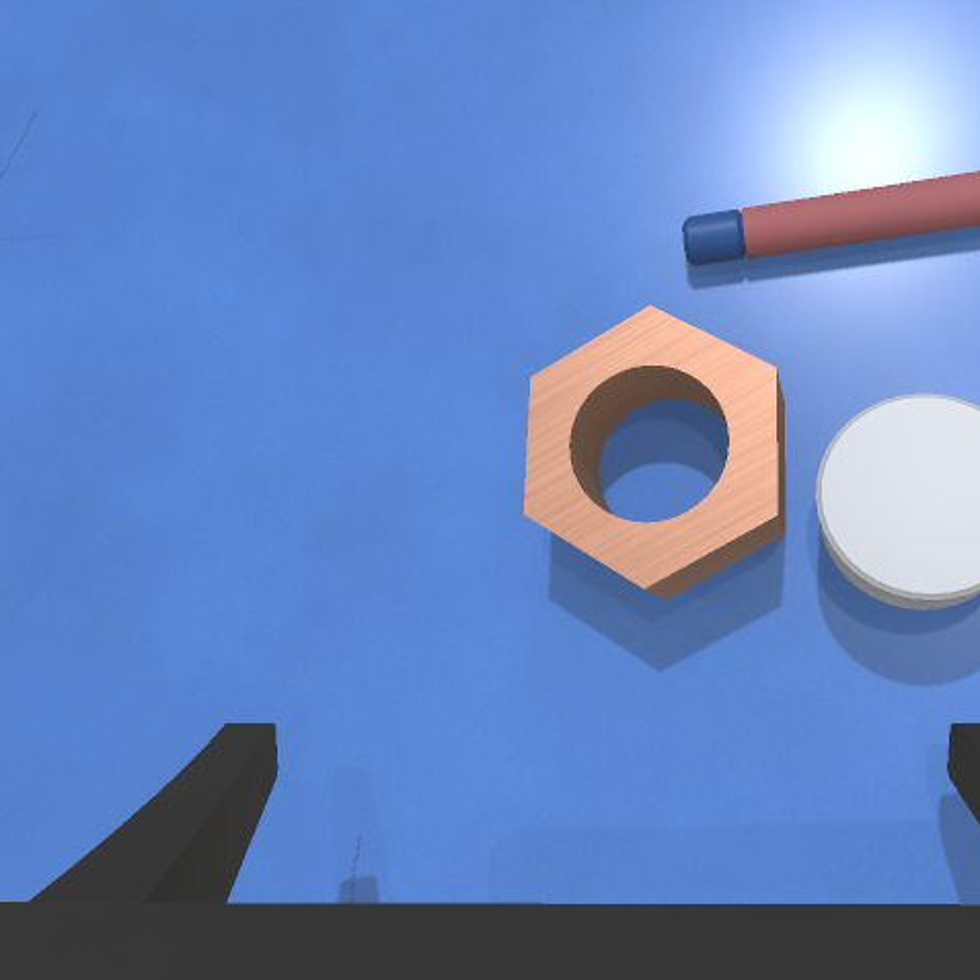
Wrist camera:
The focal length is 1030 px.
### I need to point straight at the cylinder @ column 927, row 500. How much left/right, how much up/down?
right: 4.4 cm, then up: 3.2 cm

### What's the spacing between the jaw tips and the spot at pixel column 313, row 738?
6.8 cm

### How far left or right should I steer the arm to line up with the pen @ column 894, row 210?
right: 4.8 cm

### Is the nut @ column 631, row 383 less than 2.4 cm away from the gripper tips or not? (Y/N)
N

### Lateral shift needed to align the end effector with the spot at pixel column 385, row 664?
left: 3.7 cm

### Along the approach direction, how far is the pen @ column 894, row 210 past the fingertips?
4.1 cm

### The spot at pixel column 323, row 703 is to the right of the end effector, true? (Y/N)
N

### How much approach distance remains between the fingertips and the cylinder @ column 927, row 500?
1.0 cm

